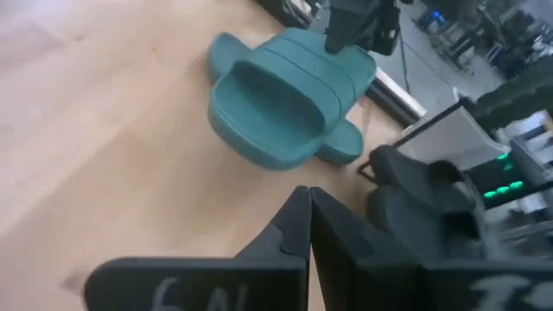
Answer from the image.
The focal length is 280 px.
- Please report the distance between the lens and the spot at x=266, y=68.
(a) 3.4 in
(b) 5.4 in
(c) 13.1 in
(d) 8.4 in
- (d)
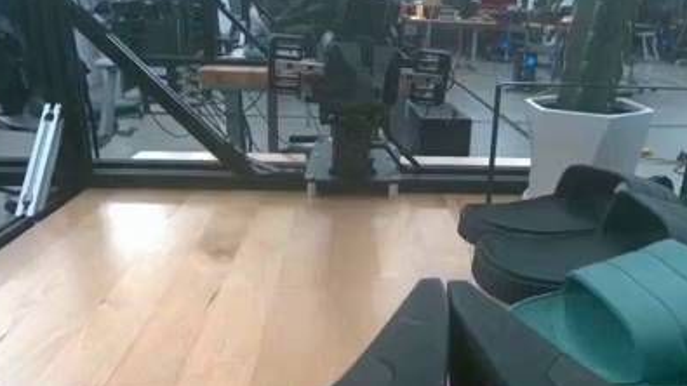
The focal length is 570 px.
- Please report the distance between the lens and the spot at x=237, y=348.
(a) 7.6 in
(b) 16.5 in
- (b)
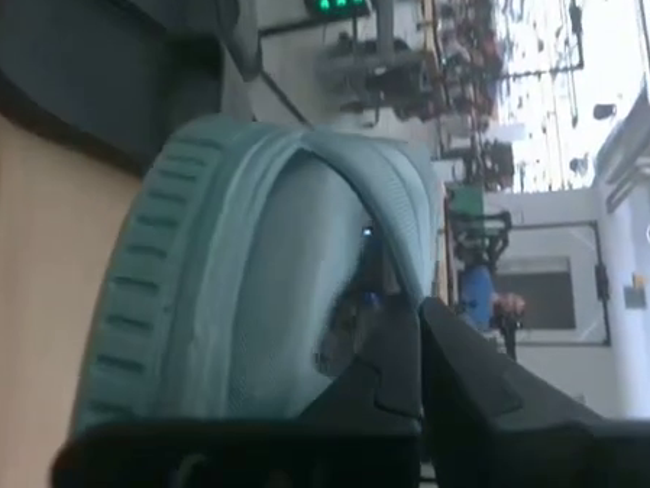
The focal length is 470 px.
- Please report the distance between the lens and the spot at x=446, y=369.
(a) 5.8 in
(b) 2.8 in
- (b)
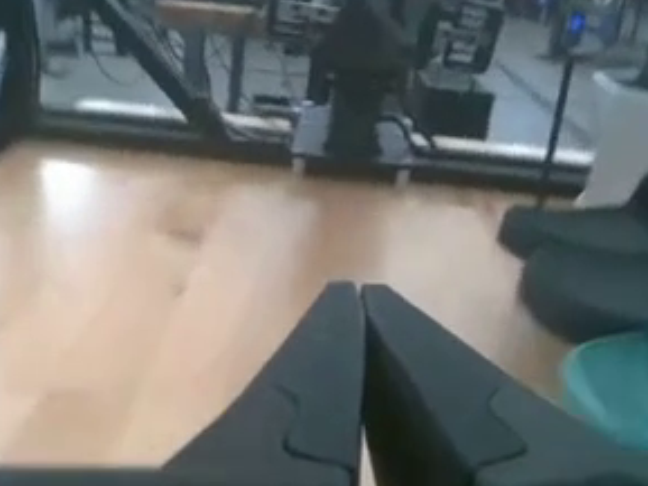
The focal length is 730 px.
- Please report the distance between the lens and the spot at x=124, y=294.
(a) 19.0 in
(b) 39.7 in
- (a)
